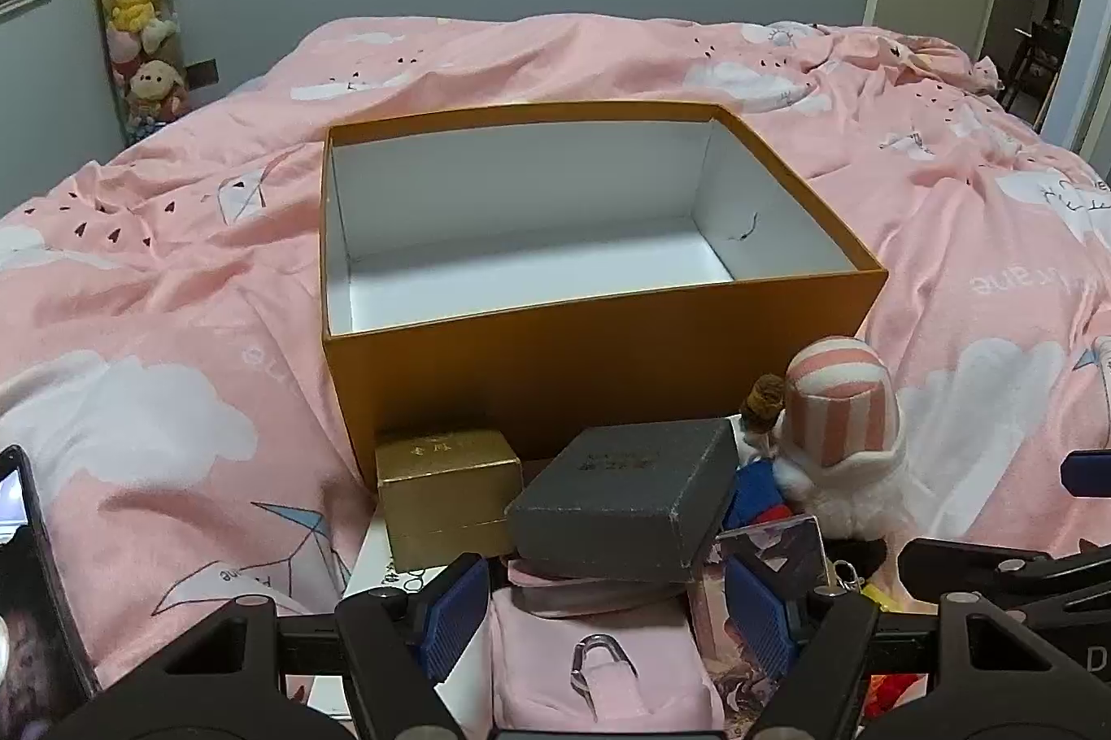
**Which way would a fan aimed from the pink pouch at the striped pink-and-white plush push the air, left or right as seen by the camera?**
right

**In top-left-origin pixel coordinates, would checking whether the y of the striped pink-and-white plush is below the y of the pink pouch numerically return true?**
yes

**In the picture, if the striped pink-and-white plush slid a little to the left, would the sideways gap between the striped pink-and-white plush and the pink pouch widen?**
no

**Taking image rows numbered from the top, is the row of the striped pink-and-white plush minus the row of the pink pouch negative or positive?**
negative

